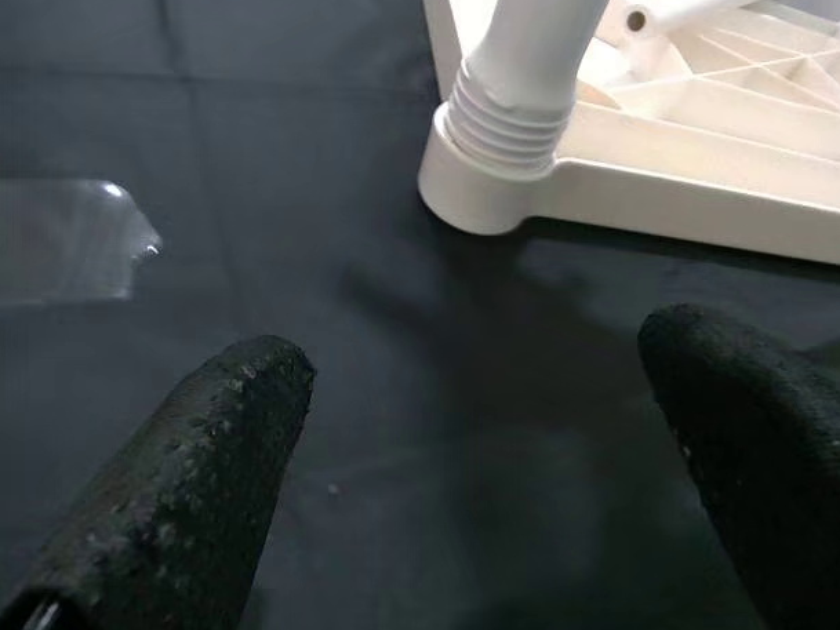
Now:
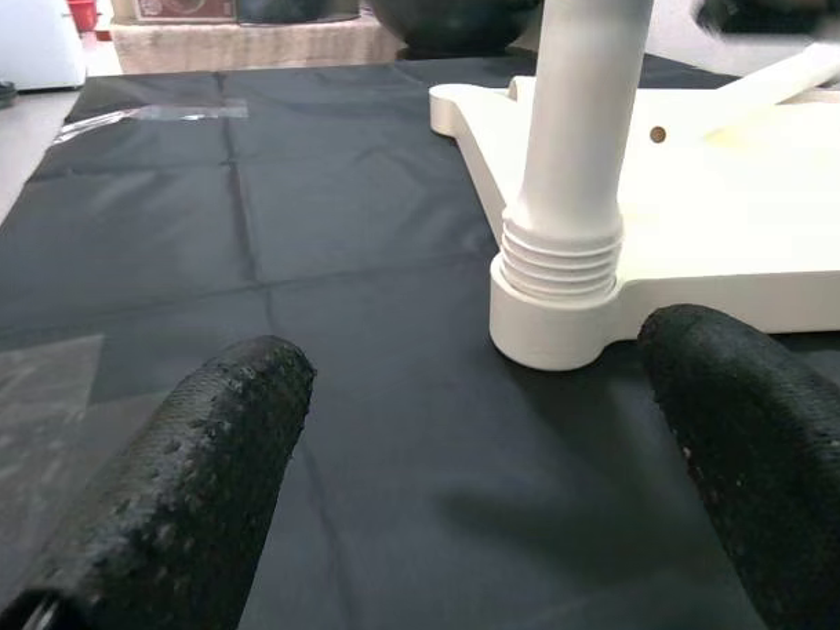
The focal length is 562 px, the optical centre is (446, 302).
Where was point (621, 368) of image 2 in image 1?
[533, 241]
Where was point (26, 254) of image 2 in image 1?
out of view
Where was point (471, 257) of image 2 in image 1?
[418, 98]
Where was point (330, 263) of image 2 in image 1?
[262, 71]
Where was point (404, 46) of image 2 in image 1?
out of view
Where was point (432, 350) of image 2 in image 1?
[361, 189]
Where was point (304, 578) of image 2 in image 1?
hidden
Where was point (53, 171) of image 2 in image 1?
out of view
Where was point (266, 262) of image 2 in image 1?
[190, 52]
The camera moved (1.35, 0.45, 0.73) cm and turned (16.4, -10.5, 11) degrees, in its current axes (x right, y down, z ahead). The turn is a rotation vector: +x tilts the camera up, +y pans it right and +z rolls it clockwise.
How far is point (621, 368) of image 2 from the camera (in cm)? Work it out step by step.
Same point in image 1: (533, 241)
Lens distortion: small
Corrected for the turn = (533, 241) rotated by (-16.4, 10.5, -11) degrees = (645, 377)
Disparity in x = 645 - 621 = 24 px
Pixels from centre = 645 - 446 = 199 px
Depth = (focal length * move right - pixels from centre * move ahead) / disparity = (562 * 1.35 - 199 * 0.73) / 24 = (758.7 - 145.27) / 24 = 613.43 / 24 = 25.6 cm
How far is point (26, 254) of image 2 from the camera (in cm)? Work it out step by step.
Same point in image 1: out of view, so can't triangulate
Estimated depth ~ 32.2 cm
